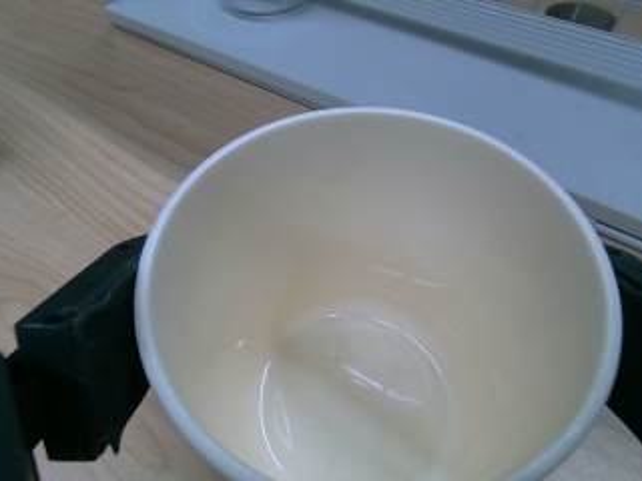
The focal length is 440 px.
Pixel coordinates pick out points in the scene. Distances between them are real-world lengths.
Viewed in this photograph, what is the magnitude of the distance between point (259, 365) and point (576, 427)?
0.082 m

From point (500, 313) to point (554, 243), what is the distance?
2.2 centimetres

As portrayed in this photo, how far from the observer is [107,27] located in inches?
12.73

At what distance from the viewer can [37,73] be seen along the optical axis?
28.8 centimetres

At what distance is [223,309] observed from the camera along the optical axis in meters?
0.098

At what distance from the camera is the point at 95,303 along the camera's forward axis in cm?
6.6

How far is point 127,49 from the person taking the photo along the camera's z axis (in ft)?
0.997

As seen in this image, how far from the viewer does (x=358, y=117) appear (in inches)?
3.75

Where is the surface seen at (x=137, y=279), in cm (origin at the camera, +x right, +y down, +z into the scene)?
(-3.1, 0.7, 7.3)

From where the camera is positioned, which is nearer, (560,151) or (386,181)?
(386,181)

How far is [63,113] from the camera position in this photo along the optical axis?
260 mm

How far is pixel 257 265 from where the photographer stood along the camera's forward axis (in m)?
0.106

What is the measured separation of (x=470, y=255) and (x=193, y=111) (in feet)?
0.678

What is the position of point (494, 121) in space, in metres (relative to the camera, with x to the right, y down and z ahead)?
(0.088, -0.060, 0.218)

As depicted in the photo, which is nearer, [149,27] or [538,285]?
[538,285]

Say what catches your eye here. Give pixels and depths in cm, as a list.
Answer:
- grey base plate (524,91): 23.3 cm

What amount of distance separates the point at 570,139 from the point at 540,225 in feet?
0.500

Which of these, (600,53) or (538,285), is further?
(600,53)
